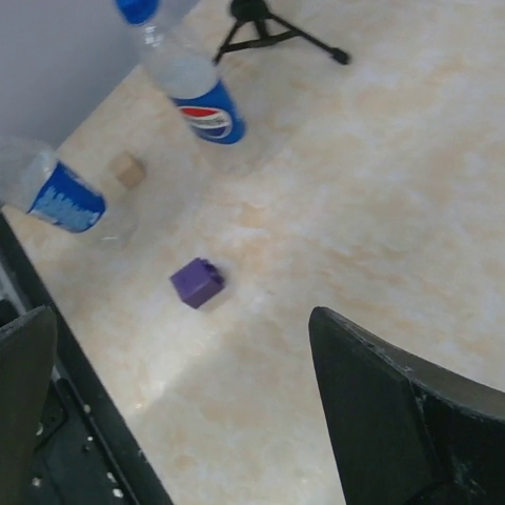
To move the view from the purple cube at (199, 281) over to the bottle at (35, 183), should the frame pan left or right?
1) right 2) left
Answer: 2
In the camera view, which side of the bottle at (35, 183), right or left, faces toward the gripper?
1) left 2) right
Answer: 2
